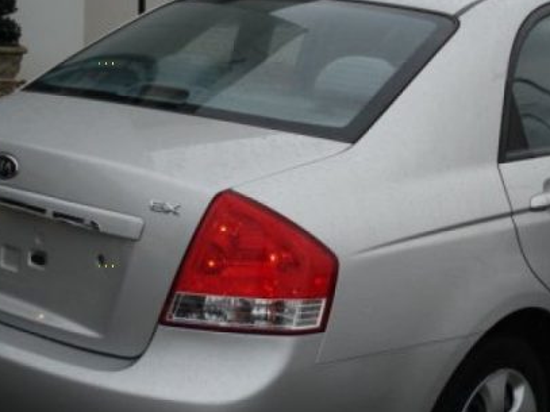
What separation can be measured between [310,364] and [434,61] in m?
1.05

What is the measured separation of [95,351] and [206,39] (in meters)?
1.31

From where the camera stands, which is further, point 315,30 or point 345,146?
point 315,30

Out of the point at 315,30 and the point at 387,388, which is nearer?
the point at 387,388

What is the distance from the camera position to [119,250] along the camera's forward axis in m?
2.93

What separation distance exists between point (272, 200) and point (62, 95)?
3.75ft

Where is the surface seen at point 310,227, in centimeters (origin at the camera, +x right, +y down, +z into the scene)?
(8, 5, 284)

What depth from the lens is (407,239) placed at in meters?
3.00

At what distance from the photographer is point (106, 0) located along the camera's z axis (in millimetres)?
12480

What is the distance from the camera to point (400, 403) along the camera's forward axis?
2978 millimetres

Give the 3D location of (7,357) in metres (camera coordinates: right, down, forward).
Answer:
(-0.67, 0.38, 3.05)

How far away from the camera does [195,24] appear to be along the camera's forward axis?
4.05 metres

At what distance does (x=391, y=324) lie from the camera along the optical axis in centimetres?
294

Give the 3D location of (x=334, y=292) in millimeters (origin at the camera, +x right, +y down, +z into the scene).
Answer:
(141, 205, 2829)

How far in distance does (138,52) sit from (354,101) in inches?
38.5

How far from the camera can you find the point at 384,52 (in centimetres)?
351

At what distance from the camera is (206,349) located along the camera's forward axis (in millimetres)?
2815

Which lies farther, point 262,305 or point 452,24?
point 452,24

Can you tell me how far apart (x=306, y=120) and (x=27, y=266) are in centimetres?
83

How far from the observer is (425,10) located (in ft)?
12.1

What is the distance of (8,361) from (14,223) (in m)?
0.37
